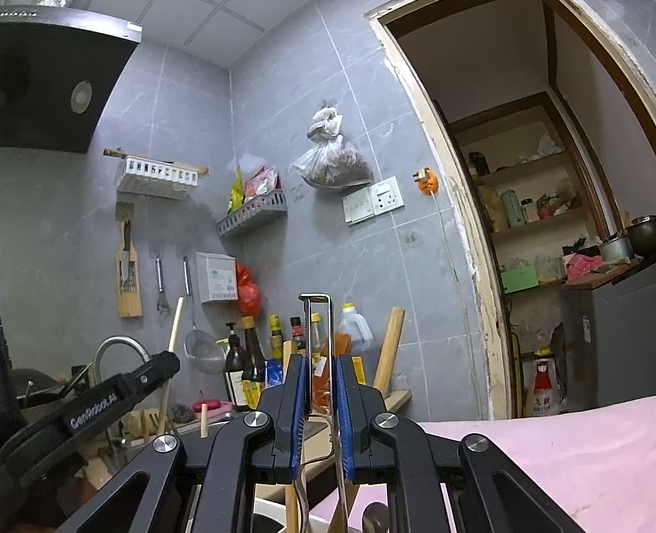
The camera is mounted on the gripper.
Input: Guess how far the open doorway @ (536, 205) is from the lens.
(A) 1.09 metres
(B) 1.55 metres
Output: B
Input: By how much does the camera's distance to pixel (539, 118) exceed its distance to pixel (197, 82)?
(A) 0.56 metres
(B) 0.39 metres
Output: B
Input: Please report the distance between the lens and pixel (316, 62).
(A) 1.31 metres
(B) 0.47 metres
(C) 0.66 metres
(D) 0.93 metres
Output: D
